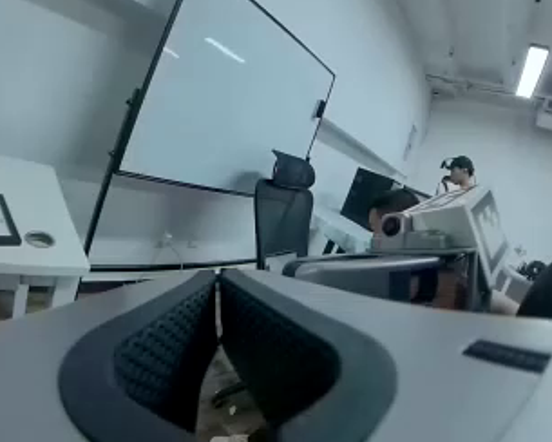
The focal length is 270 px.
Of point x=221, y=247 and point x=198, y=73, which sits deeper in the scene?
point x=221, y=247
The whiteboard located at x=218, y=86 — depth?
roughly 1033 mm
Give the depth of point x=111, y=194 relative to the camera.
roughly 1179 mm
